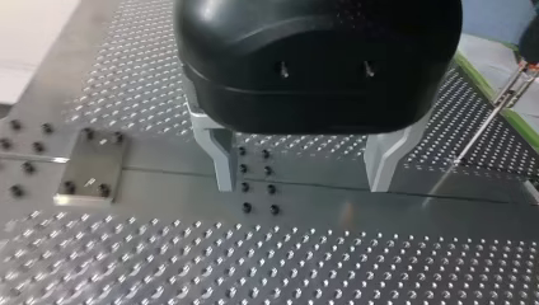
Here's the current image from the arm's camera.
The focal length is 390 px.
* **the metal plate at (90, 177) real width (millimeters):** 49
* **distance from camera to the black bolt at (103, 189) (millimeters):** 364
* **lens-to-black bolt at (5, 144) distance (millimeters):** 382
